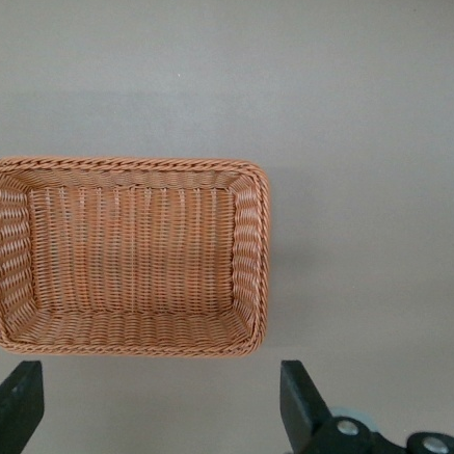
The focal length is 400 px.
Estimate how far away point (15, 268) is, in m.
0.514
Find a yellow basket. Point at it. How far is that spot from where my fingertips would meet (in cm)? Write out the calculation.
Where the fingertips would meet: pixel (162, 369), depth ≈ 16.4 cm
Yellow basket: pixel (116, 255), depth ≈ 53.7 cm
Ahead = object depth − fingertip depth = 53.7 − 16.4 = 37.3 cm
Right of the fingertips ≈ -8.5 cm
Down from the fingertips ≈ -1.2 cm
Distance = √(ahead² + right² + down²) = √(37.3² + (-8.5)² + (-1.2)²) = 38.3 cm
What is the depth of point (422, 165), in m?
0.529
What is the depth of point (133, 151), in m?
0.527
